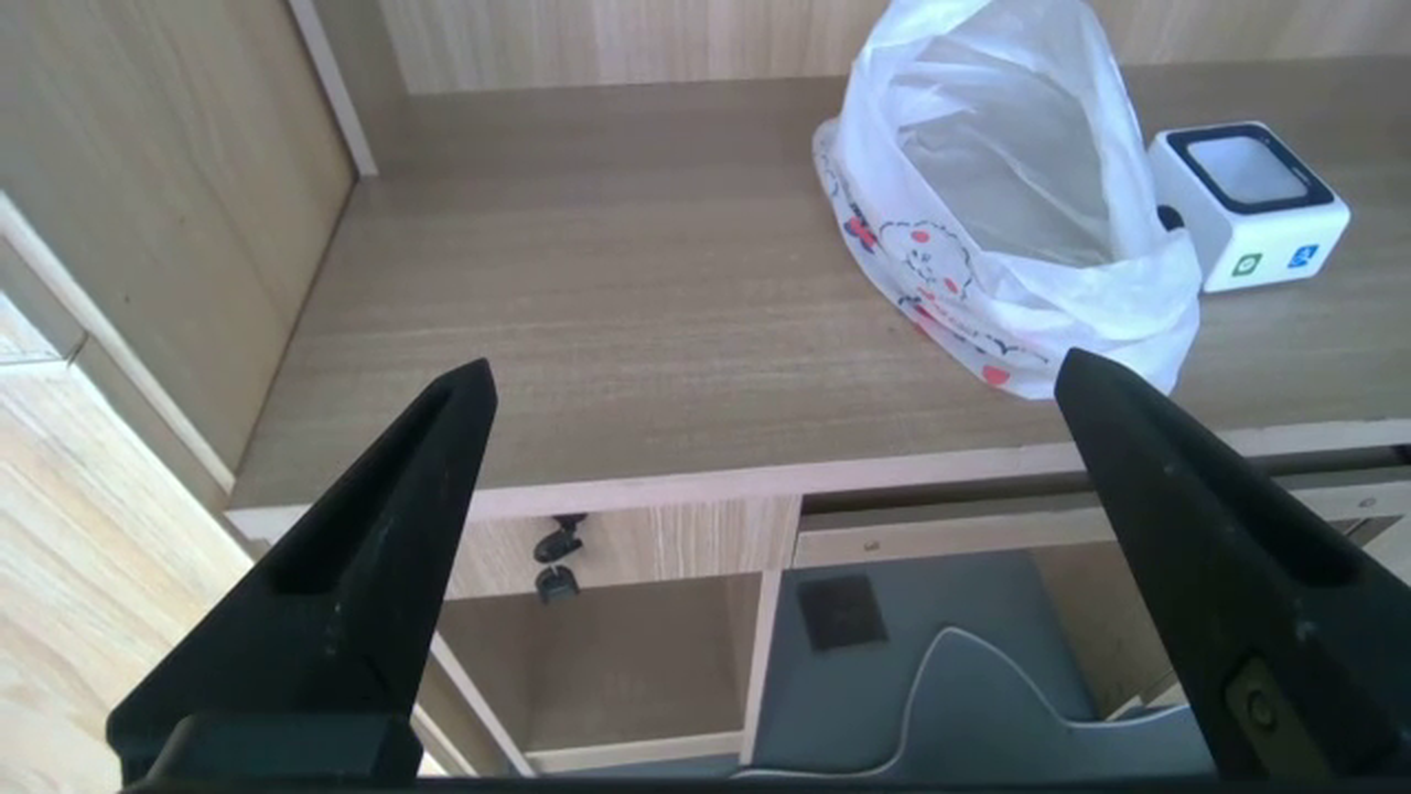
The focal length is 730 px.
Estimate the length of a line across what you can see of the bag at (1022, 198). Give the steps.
Actual span ≈ 20.1 cm
Endpoints: (863, 266), (1143, 148)
Span in the image = √((1143 - 863)² + (266 - 148)²) = 304 px
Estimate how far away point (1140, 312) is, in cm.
37.9
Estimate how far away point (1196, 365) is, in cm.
46.9
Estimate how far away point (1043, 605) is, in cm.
114.9
